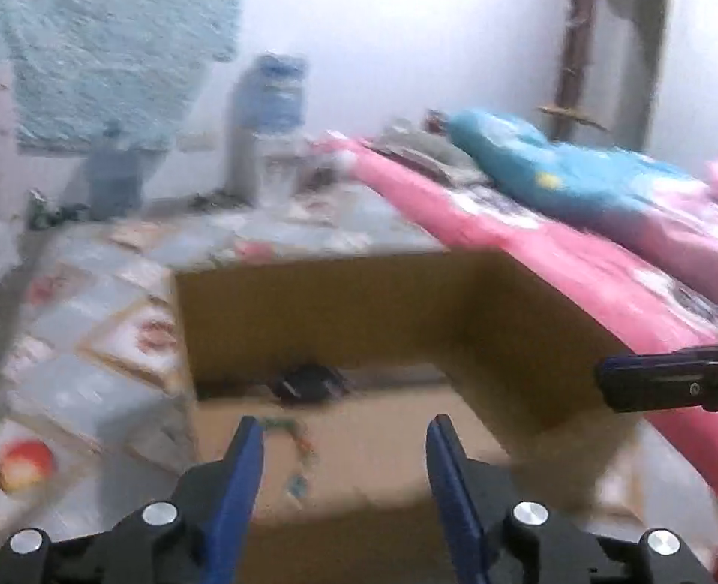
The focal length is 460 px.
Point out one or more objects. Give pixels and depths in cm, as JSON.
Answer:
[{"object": "open cardboard box", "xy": [515, 317], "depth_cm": 40.6}]

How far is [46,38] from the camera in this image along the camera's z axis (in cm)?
146.8

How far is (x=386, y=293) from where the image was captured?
408 millimetres

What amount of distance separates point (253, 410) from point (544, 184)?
0.748 m

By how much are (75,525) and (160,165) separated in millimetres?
2127

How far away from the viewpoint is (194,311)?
1.114 feet

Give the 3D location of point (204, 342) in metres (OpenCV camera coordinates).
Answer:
(-0.125, 0.040, 0.356)

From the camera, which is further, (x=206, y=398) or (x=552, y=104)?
(x=552, y=104)

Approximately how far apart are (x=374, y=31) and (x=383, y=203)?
6.038ft

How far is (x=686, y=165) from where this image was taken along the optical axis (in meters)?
2.095

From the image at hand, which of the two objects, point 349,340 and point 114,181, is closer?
point 349,340

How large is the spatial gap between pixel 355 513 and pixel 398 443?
0.171 m

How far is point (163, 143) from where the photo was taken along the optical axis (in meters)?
2.005

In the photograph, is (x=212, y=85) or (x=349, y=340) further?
(x=212, y=85)

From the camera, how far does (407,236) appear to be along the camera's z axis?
26.40 inches

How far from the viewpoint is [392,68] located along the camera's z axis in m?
2.291

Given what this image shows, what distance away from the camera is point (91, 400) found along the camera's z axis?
33.4 centimetres

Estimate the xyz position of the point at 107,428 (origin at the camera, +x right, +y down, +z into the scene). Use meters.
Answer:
(-0.198, 0.105, 0.312)
